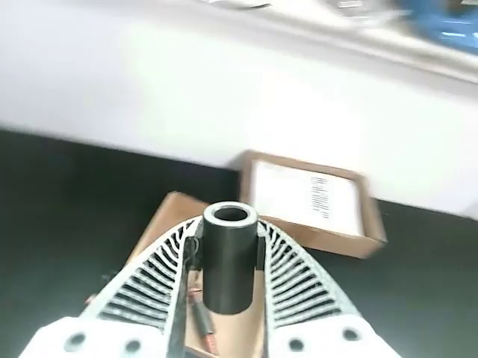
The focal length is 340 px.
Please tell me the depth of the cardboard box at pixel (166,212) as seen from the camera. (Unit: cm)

Approx. 42.2 cm.

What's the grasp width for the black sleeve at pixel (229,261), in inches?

Approx. 0.8 in.

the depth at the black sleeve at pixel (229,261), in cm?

Approx. 11.9 cm.

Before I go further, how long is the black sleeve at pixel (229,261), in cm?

Approx. 4.4 cm.

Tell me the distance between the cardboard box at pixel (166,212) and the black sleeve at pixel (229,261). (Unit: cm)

Approx. 31.8 cm.

